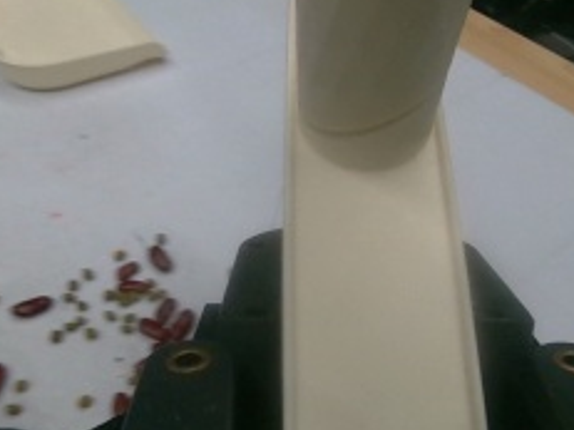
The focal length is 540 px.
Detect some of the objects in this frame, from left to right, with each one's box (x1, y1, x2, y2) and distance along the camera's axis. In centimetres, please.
- red kidney bean: [12, 296, 52, 318], 23.7 cm
- red kidney bean: [149, 244, 174, 273], 25.9 cm
- red kidney bean: [171, 308, 196, 341], 23.8 cm

